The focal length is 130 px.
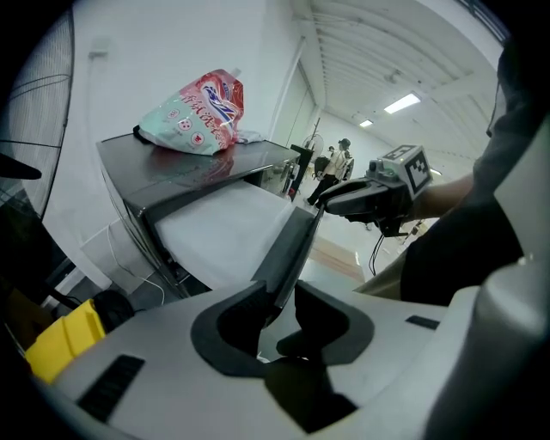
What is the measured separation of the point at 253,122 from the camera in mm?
1268

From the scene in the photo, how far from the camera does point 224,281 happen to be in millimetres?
119

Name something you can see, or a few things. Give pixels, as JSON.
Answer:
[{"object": "panel", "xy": [292, 244]}]

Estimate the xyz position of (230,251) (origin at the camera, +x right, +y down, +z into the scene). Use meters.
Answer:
(-0.051, 0.036, 0.133)

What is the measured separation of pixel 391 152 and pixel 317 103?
5.17m

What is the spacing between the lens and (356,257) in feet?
5.63

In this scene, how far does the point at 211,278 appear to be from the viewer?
0.12 m

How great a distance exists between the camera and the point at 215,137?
209 mm

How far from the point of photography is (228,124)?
23.6 cm

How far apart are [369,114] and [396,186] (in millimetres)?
4719

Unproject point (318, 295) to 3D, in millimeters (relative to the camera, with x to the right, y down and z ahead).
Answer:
(28, 54, 81)

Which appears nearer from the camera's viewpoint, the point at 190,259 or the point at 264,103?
the point at 190,259

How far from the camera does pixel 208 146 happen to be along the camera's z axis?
0.20 metres

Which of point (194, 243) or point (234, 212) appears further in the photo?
point (234, 212)

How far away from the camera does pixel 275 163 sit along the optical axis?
0.937 feet

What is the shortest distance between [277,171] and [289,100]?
112.15 inches

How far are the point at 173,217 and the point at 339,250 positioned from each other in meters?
1.92

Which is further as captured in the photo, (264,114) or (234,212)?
(264,114)
